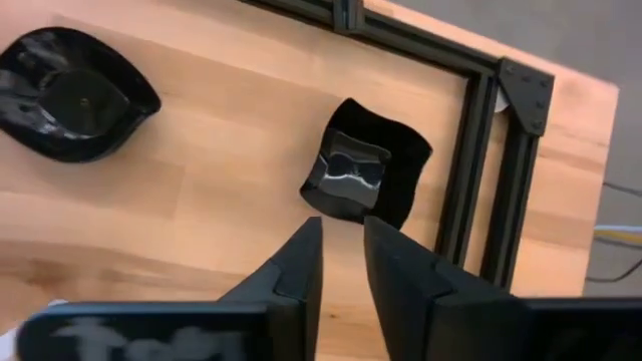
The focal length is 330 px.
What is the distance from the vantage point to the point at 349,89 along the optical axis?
0.930 feet

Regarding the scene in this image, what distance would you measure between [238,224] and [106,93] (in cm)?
13.1

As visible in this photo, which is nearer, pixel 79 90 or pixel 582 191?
pixel 79 90

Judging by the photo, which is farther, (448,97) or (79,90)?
(448,97)

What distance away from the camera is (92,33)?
0.787 ft

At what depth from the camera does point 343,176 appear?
284 mm

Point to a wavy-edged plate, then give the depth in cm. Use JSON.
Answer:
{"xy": [366, 175], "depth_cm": 28.9}

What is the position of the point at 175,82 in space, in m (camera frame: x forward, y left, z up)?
(0.253, 0.113, 0.074)

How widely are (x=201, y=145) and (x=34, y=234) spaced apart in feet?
0.433

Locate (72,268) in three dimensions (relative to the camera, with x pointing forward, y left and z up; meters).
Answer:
(0.238, 0.182, -0.066)

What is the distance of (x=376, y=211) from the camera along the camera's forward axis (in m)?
0.290

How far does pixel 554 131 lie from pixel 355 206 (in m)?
0.219

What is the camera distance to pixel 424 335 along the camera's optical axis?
0.063 meters

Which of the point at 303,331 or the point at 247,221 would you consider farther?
the point at 247,221

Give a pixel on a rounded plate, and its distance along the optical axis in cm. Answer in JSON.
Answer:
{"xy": [75, 105], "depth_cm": 22.1}

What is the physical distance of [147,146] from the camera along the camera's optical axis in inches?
9.82

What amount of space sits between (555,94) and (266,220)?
0.309 metres

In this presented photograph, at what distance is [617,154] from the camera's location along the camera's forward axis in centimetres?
84.6

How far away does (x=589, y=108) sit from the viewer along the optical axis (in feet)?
1.101
